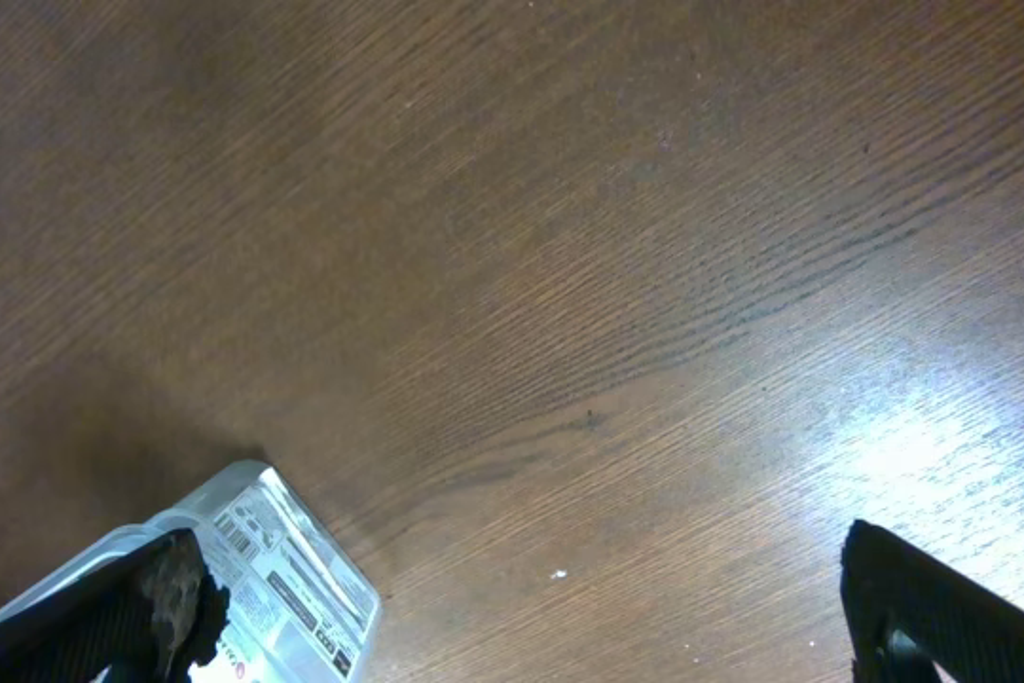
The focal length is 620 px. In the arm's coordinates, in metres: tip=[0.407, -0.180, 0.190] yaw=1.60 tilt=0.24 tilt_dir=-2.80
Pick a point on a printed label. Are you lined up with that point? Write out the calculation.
Printed label: at (279, 558)
Going straight down, the gripper lands at: (534, 330)
Error right in the picture ≈ -0.110 m
Error up in the picture ≈ -0.097 m
Picture right, in the arm's axes = (cos(yaw), sin(yaw)) = (cos(1.60), sin(1.60)) = (-0.029, 1.000)
Picture up, in the arm's axes = (-sin(yaw), cos(yaw)) = (-1.000, -0.029)
Move = error right · picture right + error up · picture up = -0.110 · (-0.029, 1.000) + (-0.097) · (-1.000, -0.029) = (0.100, -0.107) m
New position = tip + move = (0.407, -0.180) + (0.100, -0.107) = (0.507, -0.287) m
Length of the move = √(0.100² + (-0.107)²) = 0.146 m
Lined up (within 0.02 m)? 0.146 ≥ 0.02, so no
